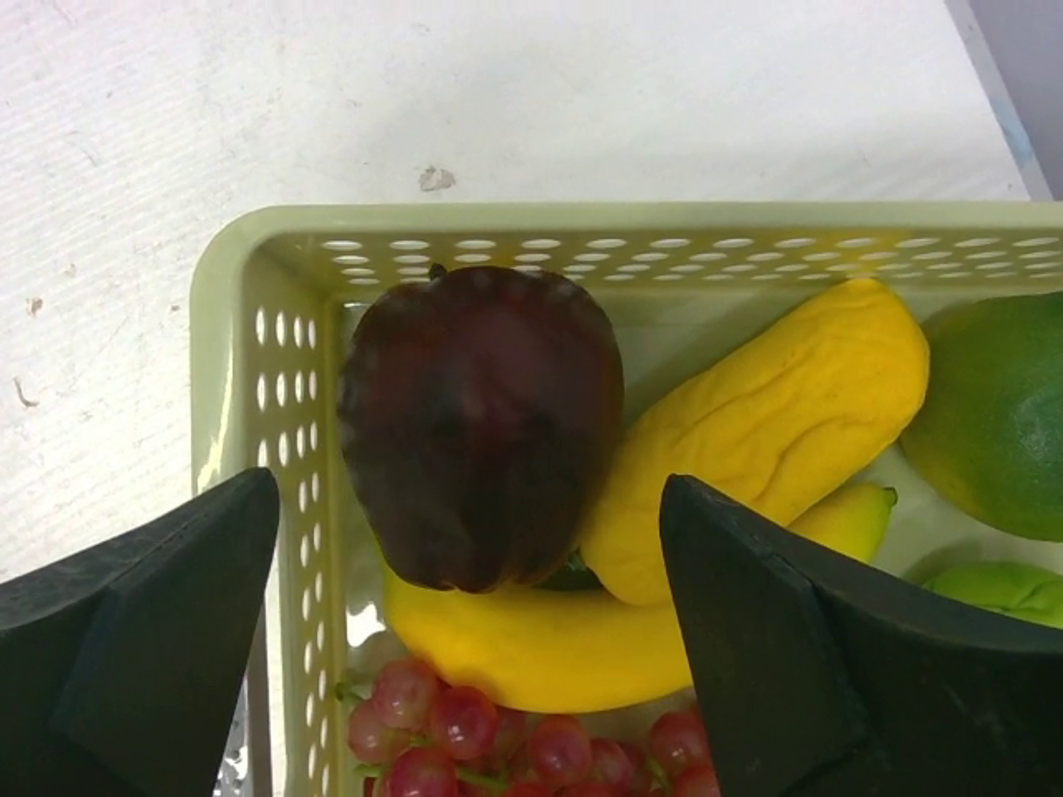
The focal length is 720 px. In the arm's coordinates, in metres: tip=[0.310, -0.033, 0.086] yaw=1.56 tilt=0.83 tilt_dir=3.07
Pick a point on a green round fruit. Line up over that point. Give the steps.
Green round fruit: pixel (1028, 417)
Spot straight below the gripper: (463, 475)
Gap right in the image ~ 0.149 m
Gap up in the image ~ 0.012 m
Image right, in the arm's axes = (cos(yaw), sin(yaw)) = (cos(1.56), sin(1.56)) = (0.011, 1.000)
Image up, in the arm's axes = (-sin(yaw), cos(yaw)) = (-1.000, 0.011)
Move = gap right * image right + gap up * image up = 0.149 * (0.011, 1.000) + 0.012 * (-1.000, 0.011) = (-0.010, 0.149) m
Goal = tip + move = (0.310, -0.033) + (-0.010, 0.149) = (0.300, 0.116) m
Length of the move = sqrt((-0.010)**2 + 0.149**2) = 0.149 m
Lined up to begin with (within 0.02 m)? 0.149 >= 0.02, so no
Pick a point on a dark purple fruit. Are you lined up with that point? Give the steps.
Dark purple fruit: pixel (480, 400)
Spot straight below the gripper: (463, 475)
Gap right in the image ~ 0.004 m
Gap up in the image ~ 0.017 m
Image right, in the arm's axes = (cos(yaw), sin(yaw)) = (cos(1.56), sin(1.56)) = (0.011, 1.000)
Image up, in the arm's axes = (-sin(yaw), cos(yaw)) = (-1.000, 0.011)
Move = gap right * image right + gap up * image up = 0.004 * (0.011, 1.000) + 0.017 * (-1.000, 0.011) = (-0.017, 0.004) m
Goal = tip + move = (0.310, -0.033) + (-0.017, 0.004) = (0.293, -0.029) m
Length of the move = sqrt((-0.017)**2 + 0.004**2) = 0.017 m
Lined up (within 0.02 m)? 0.017 < 0.02, so yes
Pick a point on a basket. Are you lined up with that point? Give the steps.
Basket: pixel (279, 264)
Spot straight below the gripper: (463, 475)
Gap right in the image ~ -0.042 m
Gap up in the image ~ 0.048 m
Image right, in the arm's axes = (cos(yaw), sin(yaw)) = (cos(1.56), sin(1.56)) = (0.011, 1.000)
Image up, in the arm's axes = (-sin(yaw), cos(yaw)) = (-1.000, 0.011)
Move = gap right * image right + gap up * image up = -0.042 * (0.011, 1.000) + 0.048 * (-1.000, 0.011) = (-0.048, -0.041) m
Goal = tip + move = (0.310, -0.033) + (-0.048, -0.041) = (0.262, -0.074) m
Length of the move = sqrt((-0.048)**2 + (-0.041)**2) = 0.063 m
Lined up (within 0.02 m)? 0.063 >= 0.02, so no
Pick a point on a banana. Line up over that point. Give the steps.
Banana: pixel (530, 650)
Spot straight below the gripper: (463, 475)
Gap right in the image ~ 0.020 m
Gap up in the image ~ -0.054 m
Image right, in the arm's axes = (cos(yaw), sin(yaw)) = (cos(1.56), sin(1.56)) = (0.011, 1.000)
Image up, in the arm's axes = (-sin(yaw), cos(yaw)) = (-1.000, 0.011)
Move = gap right * image right + gap up * image up = 0.020 * (0.011, 1.000) + (-0.054) * (-1.000, 0.011) = (0.054, 0.019) m
Goal = tip + move = (0.310, -0.033) + (0.054, 0.019) = (0.364, -0.014) m
Length of the move = sqrt(0.054**2 + 0.019**2) = 0.057 m
Lined up to begin with (within 0.02 m)? 0.057 >= 0.02, so no
